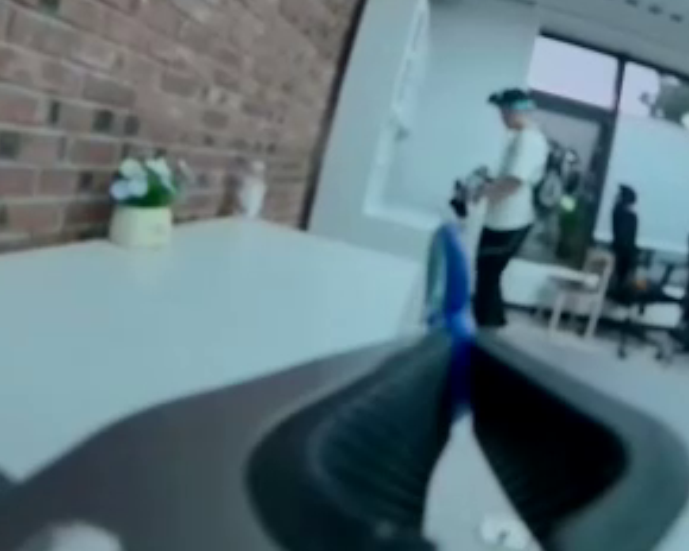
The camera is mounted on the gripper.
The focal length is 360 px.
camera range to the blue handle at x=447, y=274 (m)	0.12
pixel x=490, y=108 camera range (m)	2.36
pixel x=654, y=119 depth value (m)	2.23
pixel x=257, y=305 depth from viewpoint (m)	0.64
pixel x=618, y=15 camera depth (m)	1.81
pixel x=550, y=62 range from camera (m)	2.38
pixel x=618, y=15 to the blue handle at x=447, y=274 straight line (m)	3.43
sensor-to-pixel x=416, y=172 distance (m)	2.61
